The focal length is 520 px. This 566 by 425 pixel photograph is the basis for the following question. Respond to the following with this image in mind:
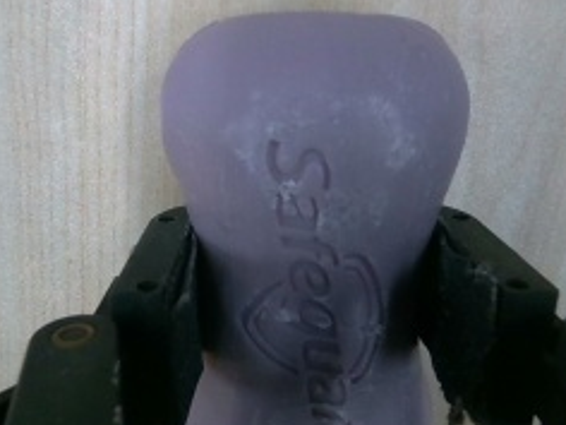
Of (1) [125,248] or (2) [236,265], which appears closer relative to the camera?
(2) [236,265]

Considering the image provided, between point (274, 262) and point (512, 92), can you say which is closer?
point (274, 262)

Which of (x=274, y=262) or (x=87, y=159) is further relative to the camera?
(x=87, y=159)

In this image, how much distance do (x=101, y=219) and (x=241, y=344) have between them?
0.140 ft

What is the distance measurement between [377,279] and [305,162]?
0.02 meters

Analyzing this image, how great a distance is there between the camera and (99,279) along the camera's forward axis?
110 millimetres

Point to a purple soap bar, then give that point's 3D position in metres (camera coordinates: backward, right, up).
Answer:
(315, 159), at (-0.072, 0.004, 0.007)

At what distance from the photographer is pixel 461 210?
4.42 inches

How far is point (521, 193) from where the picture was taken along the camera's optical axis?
0.369 feet

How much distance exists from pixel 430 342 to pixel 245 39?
0.06 m

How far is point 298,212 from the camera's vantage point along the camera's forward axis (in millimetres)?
75

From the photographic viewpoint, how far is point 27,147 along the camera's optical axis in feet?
0.33

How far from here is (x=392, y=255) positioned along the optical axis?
0.08 m

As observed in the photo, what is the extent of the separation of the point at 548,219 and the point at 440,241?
42 mm

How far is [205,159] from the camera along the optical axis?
0.245ft

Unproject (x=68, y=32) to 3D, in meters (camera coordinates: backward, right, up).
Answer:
(-0.095, -0.040, 0.034)

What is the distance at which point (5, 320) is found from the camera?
0.11 metres

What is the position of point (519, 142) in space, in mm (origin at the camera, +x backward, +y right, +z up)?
(-109, 49, 14)
